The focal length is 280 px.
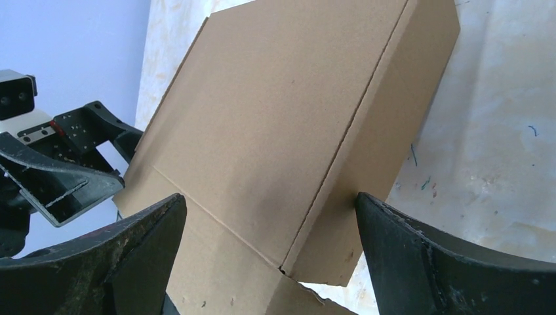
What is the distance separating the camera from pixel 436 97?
0.193 meters

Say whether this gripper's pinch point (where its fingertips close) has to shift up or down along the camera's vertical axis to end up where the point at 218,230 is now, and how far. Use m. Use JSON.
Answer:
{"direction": "down", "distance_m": 0.021}

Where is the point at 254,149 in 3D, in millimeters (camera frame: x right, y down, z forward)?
(-14, -6, 170)

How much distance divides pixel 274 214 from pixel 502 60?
162 millimetres

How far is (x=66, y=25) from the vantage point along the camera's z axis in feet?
2.120

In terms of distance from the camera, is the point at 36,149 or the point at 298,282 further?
the point at 36,149

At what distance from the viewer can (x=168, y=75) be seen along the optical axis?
0.581 metres

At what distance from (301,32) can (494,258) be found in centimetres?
15.7

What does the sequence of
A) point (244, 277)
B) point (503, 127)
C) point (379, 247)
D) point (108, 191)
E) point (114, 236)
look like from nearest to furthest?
point (114, 236) < point (379, 247) < point (244, 277) < point (503, 127) < point (108, 191)

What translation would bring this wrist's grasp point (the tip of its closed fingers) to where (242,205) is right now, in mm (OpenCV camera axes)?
(-16, 5, 10)

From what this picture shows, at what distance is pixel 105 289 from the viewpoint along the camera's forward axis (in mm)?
78

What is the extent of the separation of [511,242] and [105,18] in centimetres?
86.3

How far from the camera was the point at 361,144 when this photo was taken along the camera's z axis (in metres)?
0.137

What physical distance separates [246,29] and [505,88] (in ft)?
0.612

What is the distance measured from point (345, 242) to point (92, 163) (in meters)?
0.328

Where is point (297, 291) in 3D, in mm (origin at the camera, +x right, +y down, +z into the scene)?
(9, 59, 126)

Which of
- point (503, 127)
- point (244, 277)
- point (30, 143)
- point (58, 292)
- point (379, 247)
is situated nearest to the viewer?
point (58, 292)

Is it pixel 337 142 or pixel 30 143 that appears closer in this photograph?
pixel 337 142

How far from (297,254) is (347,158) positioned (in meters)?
0.049

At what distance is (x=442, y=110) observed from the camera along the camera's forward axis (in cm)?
18.9

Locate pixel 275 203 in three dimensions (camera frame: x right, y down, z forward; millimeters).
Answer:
(-2, 23, 144)

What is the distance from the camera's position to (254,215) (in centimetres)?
15.1

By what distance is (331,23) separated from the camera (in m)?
0.164

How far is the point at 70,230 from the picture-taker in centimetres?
75.3

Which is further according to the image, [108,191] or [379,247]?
[108,191]

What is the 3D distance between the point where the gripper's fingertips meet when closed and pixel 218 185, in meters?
0.047

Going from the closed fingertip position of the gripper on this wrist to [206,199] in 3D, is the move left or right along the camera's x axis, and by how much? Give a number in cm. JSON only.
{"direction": "left", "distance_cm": 4.2}
